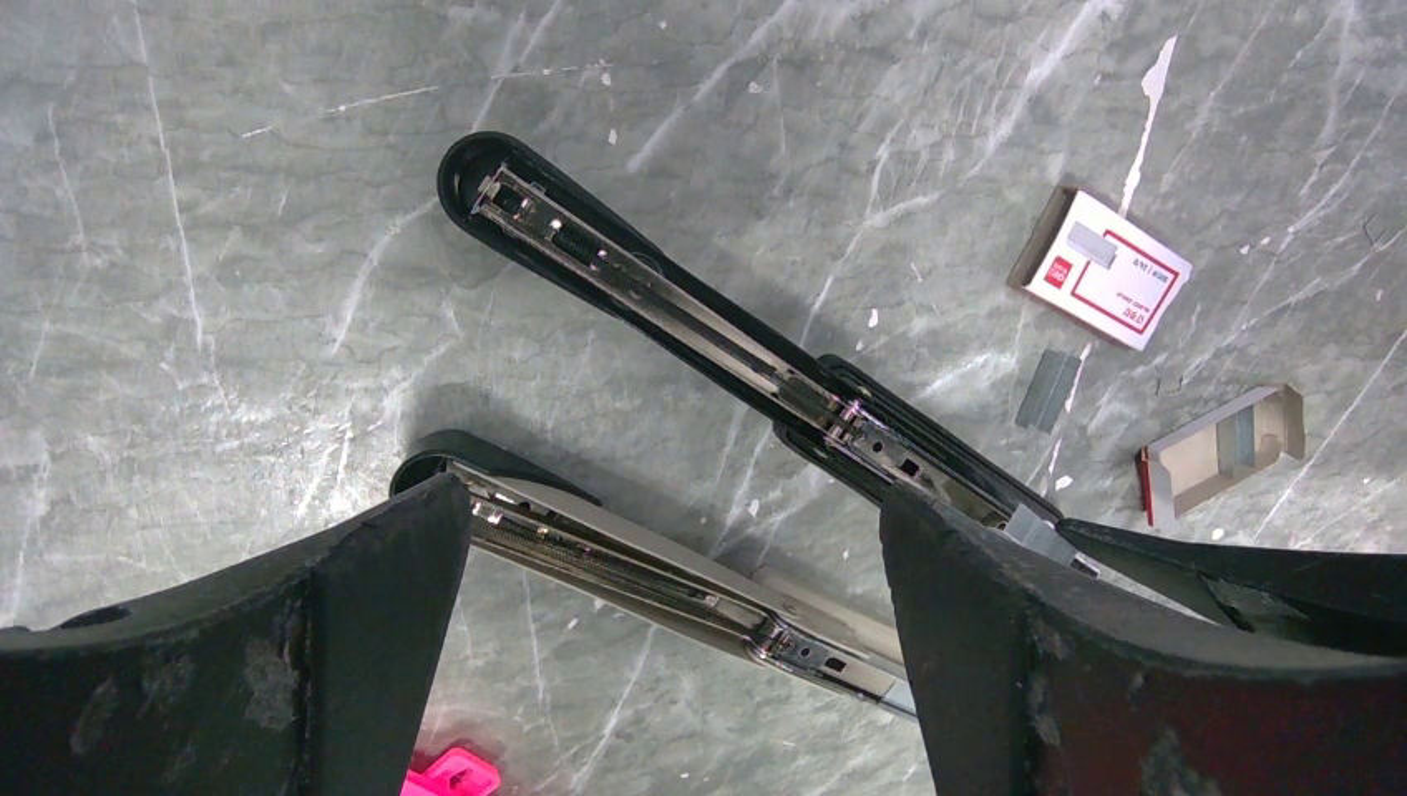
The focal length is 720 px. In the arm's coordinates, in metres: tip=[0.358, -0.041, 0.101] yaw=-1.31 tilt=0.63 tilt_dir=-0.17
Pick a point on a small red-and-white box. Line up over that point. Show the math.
Small red-and-white box: pixel (1097, 269)
Going straight down, the gripper lands at: (601, 367)
Gap right in the picture ≈ 0.184 m
Gap up in the picture ≈ 0.027 m
Picture right, in the arm's axes = (cos(yaw), sin(yaw)) = (cos(-1.31), sin(-1.31)) = (0.258, -0.966)
Picture up, in the arm's axes = (-sin(yaw), cos(yaw)) = (0.966, 0.258)
Move = gap right * picture right + gap up * picture up = 0.184 * (0.258, -0.966) + 0.027 * (0.966, 0.258) = (0.074, -0.171) m
Target = tip + move = (0.358, -0.041) + (0.074, -0.171) = (0.432, -0.212) m
Length of the move = sqrt(0.074^2 + (-0.171)^2) = 0.186 m
Lined up before the move (within 0.02 m)? 0.186 >= 0.02, so no
